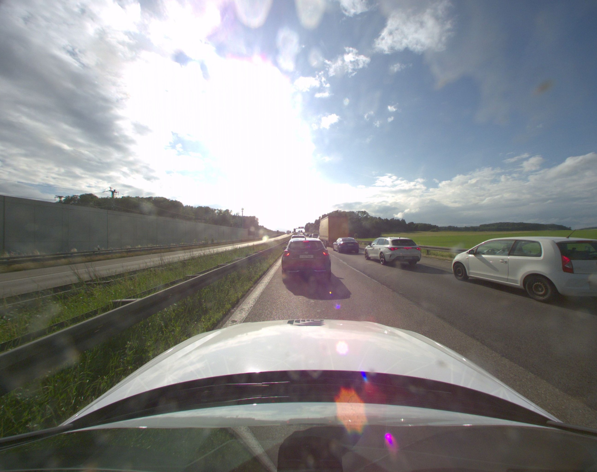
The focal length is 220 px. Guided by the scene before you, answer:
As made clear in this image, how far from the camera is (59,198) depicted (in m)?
54.9

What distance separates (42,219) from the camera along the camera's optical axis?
2164 centimetres

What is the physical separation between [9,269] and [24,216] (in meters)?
9.47

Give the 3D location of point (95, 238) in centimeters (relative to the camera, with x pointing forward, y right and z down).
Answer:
(2722, -2531, 41)

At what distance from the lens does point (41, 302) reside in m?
3.58

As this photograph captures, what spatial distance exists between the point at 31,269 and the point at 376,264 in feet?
74.5

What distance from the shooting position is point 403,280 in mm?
7469

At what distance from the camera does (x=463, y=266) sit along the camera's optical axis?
7.35 meters

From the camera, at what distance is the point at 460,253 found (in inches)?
297

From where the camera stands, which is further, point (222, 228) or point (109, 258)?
point (222, 228)

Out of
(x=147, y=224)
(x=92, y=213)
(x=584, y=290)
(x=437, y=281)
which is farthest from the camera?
(x=147, y=224)

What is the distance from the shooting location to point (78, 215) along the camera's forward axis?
996 inches

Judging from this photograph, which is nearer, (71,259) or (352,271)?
(352,271)

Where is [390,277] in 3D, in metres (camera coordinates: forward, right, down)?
(7.95, 3.11, 1.50)

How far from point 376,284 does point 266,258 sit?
7.63 meters

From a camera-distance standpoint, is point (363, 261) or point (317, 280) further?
point (363, 261)

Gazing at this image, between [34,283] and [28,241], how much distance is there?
59.3ft

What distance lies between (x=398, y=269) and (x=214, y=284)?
772 centimetres

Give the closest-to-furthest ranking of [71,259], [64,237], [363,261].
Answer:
[363,261]
[71,259]
[64,237]

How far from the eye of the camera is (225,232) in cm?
7511

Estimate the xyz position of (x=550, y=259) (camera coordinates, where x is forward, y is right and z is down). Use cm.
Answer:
(493, 546, 54)

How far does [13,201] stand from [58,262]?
328 inches

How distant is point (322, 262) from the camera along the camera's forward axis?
761 cm
